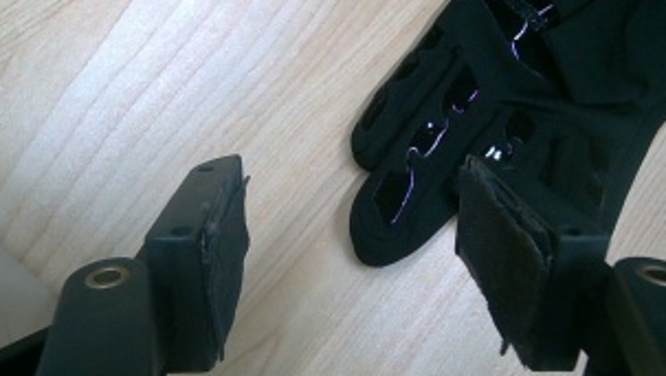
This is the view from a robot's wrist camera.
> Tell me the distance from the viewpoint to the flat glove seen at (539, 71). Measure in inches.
roughly 7.2 in
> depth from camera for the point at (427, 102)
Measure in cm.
roughly 17.5 cm
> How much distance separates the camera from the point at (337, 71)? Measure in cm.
roughly 18.6 cm
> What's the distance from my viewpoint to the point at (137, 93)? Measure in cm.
roughly 17.1 cm
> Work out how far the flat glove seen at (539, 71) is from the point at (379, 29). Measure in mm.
roughly 64 mm
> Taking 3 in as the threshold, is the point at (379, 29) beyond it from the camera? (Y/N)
Y
